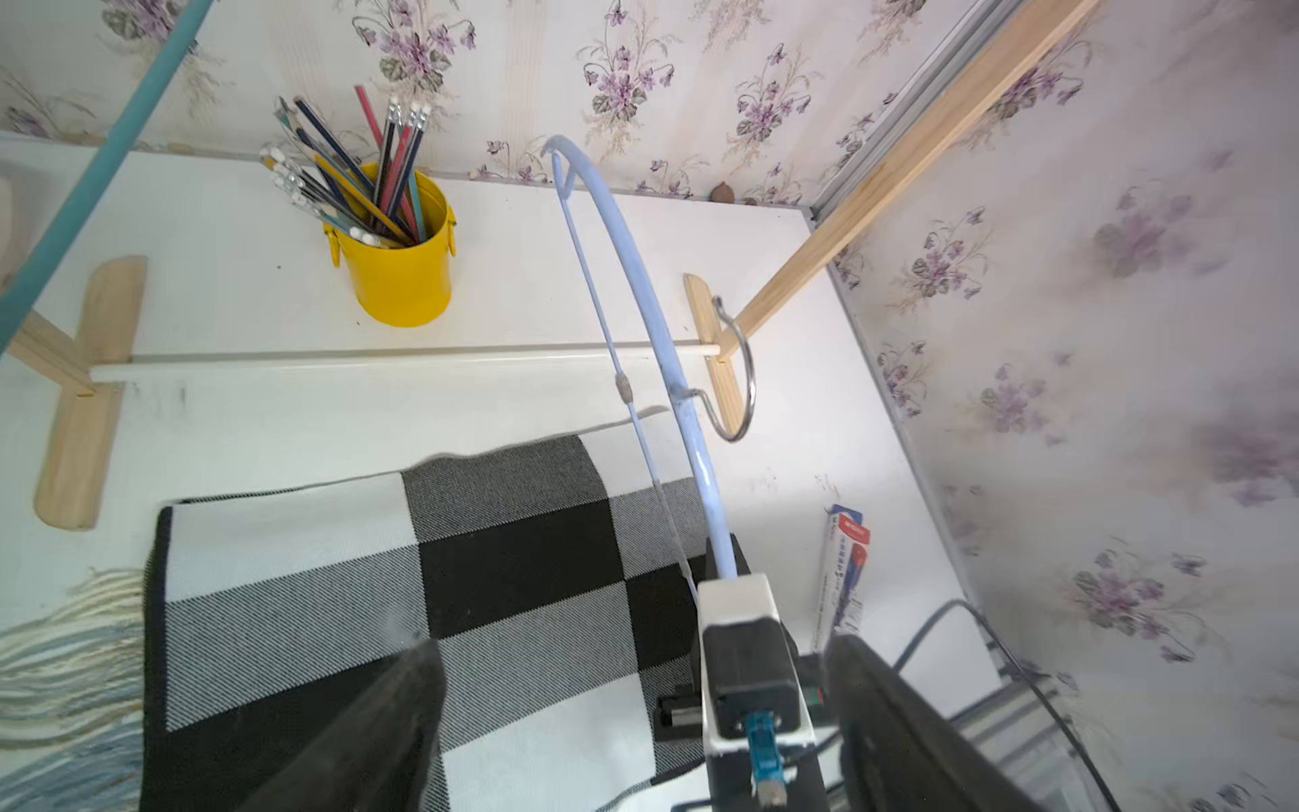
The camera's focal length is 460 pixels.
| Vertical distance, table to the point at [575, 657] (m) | 0.020 |
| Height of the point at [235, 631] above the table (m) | 0.027 |
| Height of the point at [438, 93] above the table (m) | 0.074 |
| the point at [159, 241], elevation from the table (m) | 0.000 |
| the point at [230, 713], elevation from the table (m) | 0.027 |
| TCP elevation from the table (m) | 0.363 |
